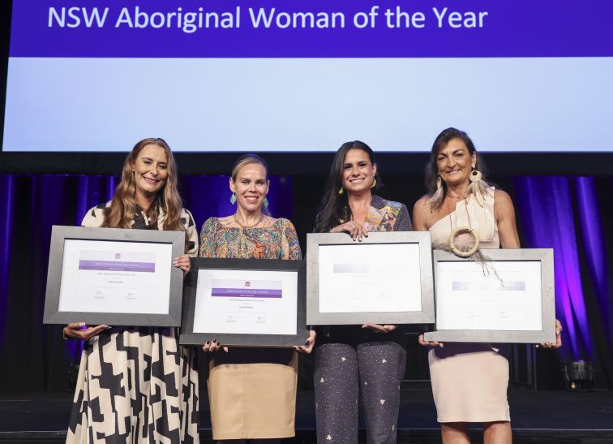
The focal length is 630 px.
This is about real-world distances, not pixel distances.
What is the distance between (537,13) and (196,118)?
225 cm

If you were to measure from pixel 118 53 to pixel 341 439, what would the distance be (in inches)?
116

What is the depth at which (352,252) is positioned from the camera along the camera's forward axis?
6.86 feet

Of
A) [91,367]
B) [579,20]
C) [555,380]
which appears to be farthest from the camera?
[555,380]

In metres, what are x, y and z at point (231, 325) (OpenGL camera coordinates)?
(-0.25, -0.34, -2.09)

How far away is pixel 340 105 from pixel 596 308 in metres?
2.96

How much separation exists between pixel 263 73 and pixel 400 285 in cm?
233

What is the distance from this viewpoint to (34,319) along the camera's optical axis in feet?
16.8

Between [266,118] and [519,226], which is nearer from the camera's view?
[266,118]

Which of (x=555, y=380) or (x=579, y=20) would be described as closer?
(x=579, y=20)

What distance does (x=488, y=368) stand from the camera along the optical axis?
2.10 meters

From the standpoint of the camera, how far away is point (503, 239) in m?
2.23

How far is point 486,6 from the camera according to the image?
156 inches

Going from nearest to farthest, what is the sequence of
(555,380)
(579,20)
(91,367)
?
(91,367), (579,20), (555,380)

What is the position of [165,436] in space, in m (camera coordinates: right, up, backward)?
(-0.46, -0.70, -2.04)

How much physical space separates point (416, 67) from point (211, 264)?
2380 millimetres

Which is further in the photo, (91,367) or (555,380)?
(555,380)

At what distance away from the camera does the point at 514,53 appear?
393 cm

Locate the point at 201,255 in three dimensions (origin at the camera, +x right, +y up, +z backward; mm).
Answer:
(-373, -118, -2225)

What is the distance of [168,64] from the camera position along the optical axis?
3973 millimetres

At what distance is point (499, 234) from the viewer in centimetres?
224

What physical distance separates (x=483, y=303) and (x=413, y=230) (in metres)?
0.41

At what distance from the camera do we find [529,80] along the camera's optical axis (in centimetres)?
391
